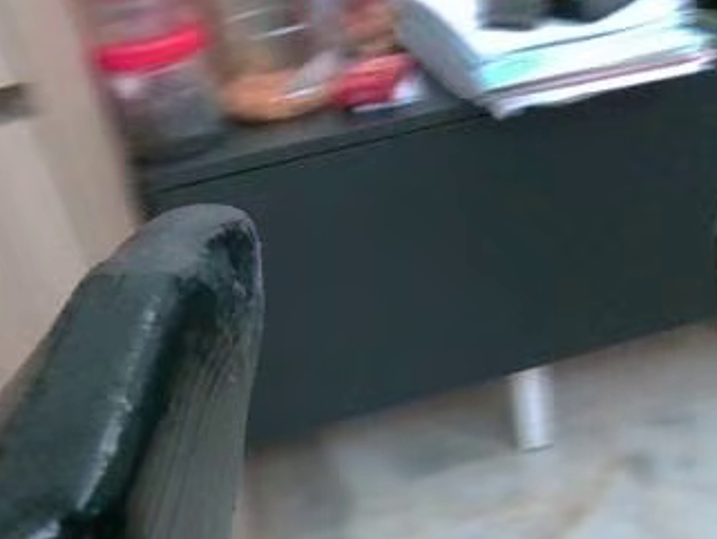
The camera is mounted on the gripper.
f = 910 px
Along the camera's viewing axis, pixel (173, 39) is 85 cm out.
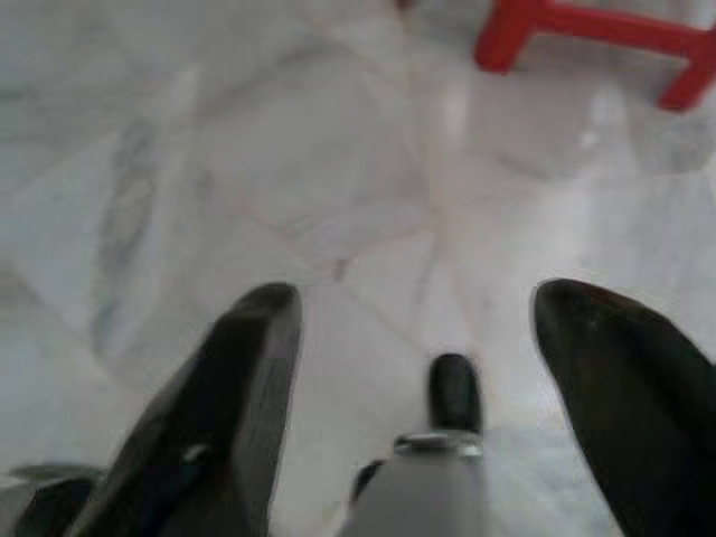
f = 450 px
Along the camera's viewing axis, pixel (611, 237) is 68 cm out.
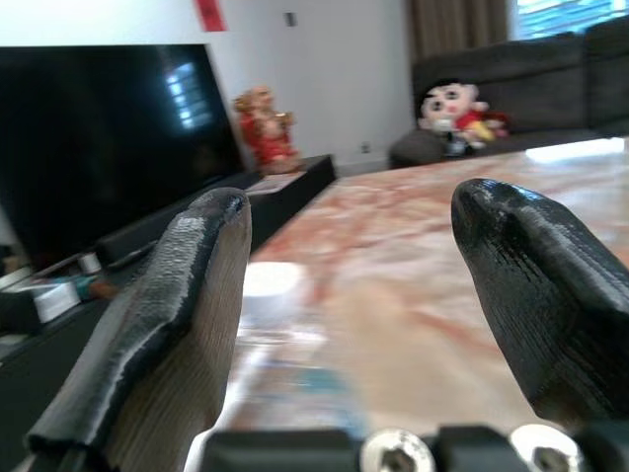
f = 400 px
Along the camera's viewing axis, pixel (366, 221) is 61 cm out.
